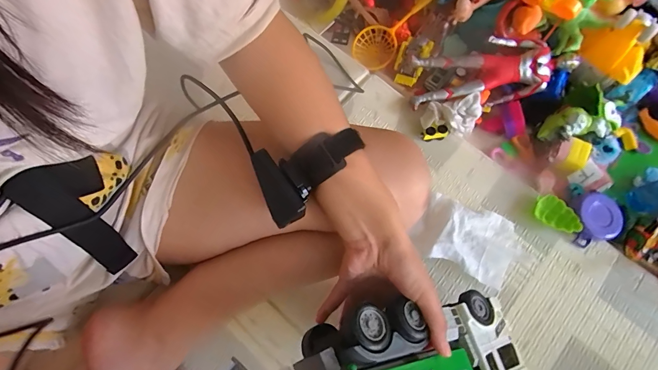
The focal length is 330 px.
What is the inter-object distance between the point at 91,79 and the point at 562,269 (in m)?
0.581

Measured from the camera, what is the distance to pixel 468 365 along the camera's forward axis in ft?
1.033

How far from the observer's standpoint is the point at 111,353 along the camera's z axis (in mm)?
373

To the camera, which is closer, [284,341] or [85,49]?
[85,49]

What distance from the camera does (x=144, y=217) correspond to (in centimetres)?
35.7

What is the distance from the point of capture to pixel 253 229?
36.5cm

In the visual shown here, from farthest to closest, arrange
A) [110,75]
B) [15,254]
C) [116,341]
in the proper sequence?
[116,341] > [15,254] > [110,75]

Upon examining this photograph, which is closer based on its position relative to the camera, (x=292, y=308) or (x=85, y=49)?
(x=85, y=49)

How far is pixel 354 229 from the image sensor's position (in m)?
0.297

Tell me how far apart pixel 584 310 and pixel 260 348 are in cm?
43.3

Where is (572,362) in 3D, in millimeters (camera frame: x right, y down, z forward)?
(309, 226, 423)

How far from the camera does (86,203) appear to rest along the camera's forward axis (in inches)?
12.31

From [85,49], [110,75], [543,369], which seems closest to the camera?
[85,49]

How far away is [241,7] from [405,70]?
1.218 ft

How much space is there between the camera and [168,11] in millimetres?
219

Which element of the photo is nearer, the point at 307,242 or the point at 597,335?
the point at 307,242

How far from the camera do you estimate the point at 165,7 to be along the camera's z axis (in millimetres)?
216

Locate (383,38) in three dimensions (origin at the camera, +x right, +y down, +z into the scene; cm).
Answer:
(9.7, -26.1, 59.3)

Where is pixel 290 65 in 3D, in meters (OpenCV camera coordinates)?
(-0.032, -0.098, 0.273)

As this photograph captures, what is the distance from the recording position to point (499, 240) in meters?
0.472

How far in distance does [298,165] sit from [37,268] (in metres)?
0.256

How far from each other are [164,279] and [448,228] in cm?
37.9

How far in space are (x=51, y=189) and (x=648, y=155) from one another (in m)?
0.786
